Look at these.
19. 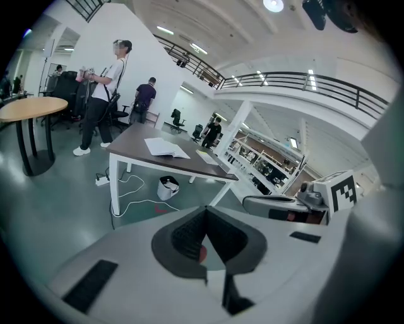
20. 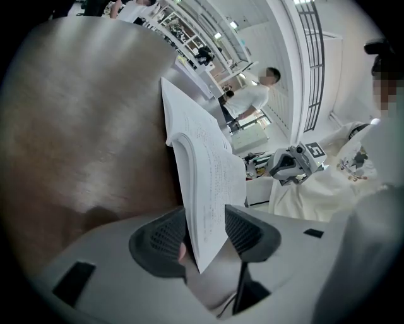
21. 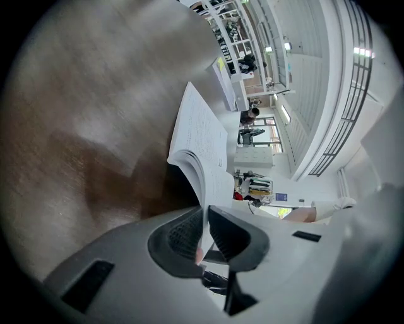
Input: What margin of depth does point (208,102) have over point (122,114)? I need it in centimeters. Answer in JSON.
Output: {"answer_cm": 18}
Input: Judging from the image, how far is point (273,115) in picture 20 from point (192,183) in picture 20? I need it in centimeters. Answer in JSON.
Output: {"answer_cm": 506}
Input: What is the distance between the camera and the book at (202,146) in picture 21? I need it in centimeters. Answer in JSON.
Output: {"answer_cm": 23}
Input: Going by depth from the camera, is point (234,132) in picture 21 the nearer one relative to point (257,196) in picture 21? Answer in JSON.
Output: {"answer": true}
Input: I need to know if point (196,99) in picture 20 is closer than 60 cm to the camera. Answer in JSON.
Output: {"answer": true}
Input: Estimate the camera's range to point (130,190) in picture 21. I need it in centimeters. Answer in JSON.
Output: {"answer_cm": 10}
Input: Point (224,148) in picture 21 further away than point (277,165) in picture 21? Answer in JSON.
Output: {"answer": false}
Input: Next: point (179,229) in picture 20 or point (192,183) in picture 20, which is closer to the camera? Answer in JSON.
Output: {"answer": "point (179,229) in picture 20"}
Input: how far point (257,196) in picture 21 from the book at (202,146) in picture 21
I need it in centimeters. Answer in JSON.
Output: {"answer_cm": 380}
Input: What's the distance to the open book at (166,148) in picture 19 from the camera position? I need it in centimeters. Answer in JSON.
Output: {"answer_cm": 73}
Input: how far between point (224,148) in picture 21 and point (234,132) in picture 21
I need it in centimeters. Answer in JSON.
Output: {"answer_cm": 25}
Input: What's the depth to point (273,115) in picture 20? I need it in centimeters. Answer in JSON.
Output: {"answer_cm": 349}
